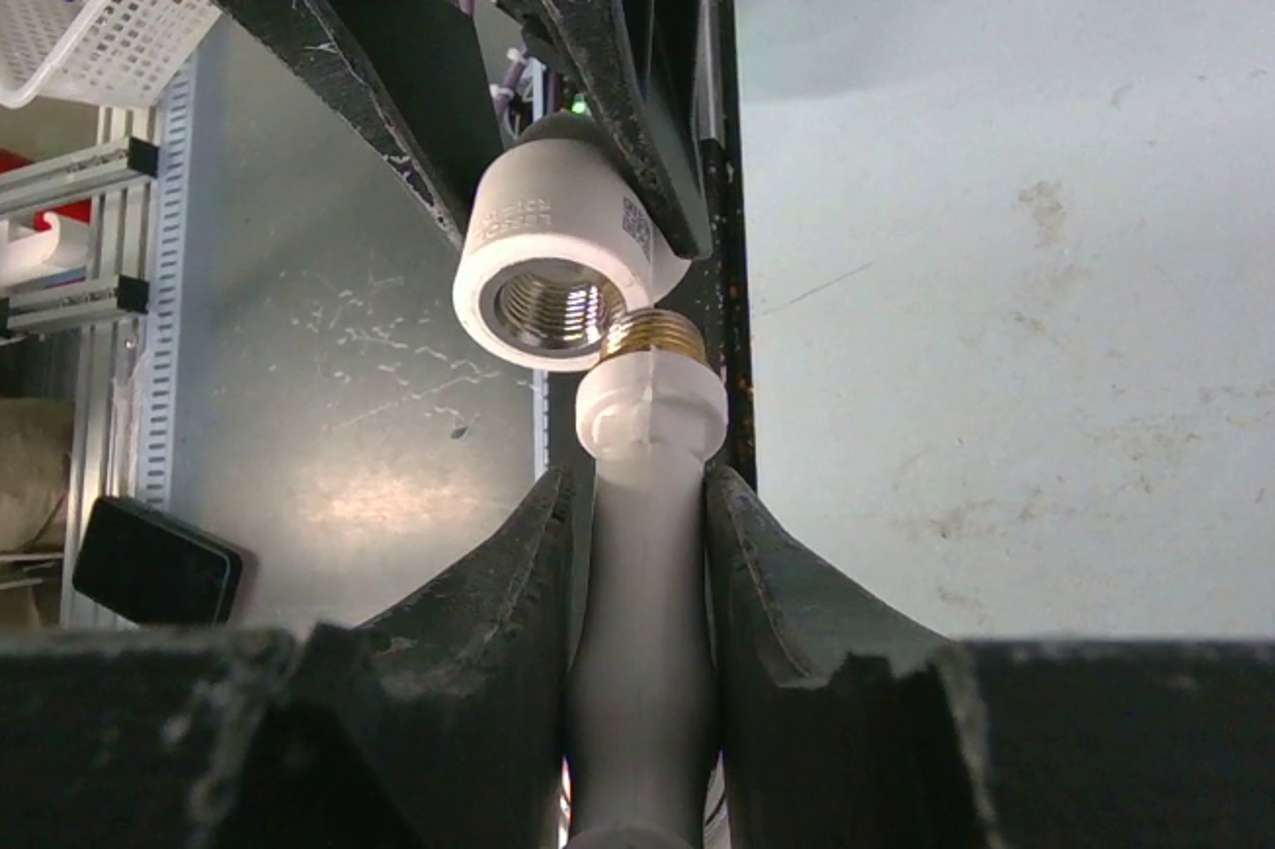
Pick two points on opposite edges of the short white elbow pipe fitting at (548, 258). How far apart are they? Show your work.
Physical span ≈ 4.2 cm
Endpoints: (470, 335), (625, 184)
Apparent span = √((625 - 470)² + (335 - 184)²) = 216 px
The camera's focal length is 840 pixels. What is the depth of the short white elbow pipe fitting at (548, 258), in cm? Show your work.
Depth = focal length · physical span / apparent span = 840 · 4.2 / 216 = 16.3 cm
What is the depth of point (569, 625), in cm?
12.2
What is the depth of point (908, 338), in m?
0.463
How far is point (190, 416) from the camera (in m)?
0.669
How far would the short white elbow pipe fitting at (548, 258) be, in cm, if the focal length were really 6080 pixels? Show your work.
Depth = focal length · physical span / apparent span = 6080 · 4.2 / 216 = 118.2 cm
